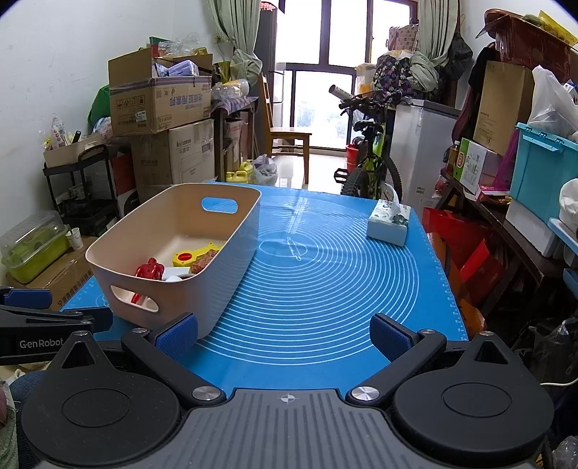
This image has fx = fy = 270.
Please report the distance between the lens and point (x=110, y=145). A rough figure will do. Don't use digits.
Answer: Forty inches
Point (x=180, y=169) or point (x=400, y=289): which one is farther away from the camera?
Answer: Point (x=180, y=169)
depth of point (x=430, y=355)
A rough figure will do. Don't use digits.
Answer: Three inches
